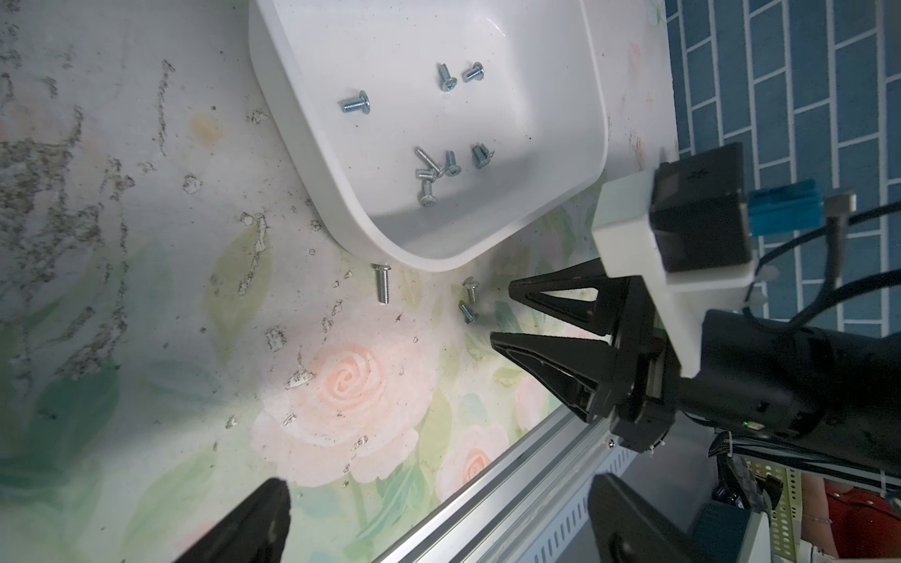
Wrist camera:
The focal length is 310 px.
the box at (431, 171) sideways correction (cm; use signs: + is right)	-0.6
